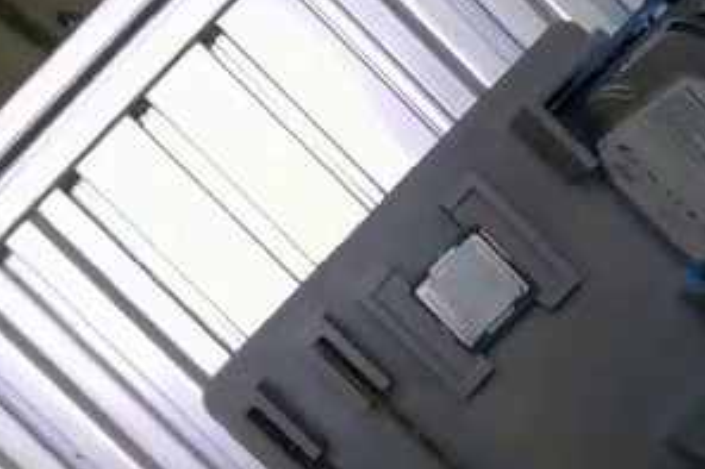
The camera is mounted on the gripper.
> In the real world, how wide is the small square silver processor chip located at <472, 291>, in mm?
35 mm.
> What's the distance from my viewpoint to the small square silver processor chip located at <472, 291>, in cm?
35.2 cm.
